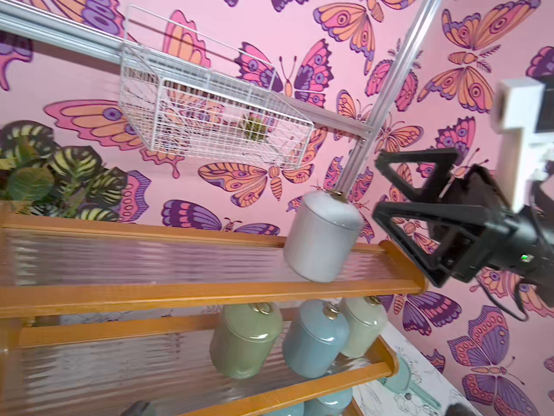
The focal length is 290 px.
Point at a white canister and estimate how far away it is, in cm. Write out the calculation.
Pixel: (328, 223)
Edge pixels: (302, 276), (340, 195)
Apparent span = √((340 - 302)² + (276 - 195)²) = 89 px
Actual span ≈ 9.4 cm
Depth = focal length × actual span / apparent span = 290 × 9.4 / 89 = 30.6 cm
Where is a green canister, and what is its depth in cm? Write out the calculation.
Pixel: (249, 327)
Edge pixels: (216, 327), (271, 347)
Apparent span = √((271 - 216)² + (347 - 327)²) = 59 px
Actual span ≈ 6.8 cm
Depth = focal length × actual span / apparent span = 290 × 6.8 / 59 = 33.4 cm
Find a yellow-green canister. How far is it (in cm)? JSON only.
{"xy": [363, 310], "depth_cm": 44.2}
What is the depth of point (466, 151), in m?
0.740
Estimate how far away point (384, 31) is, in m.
0.735
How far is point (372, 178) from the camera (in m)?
0.943
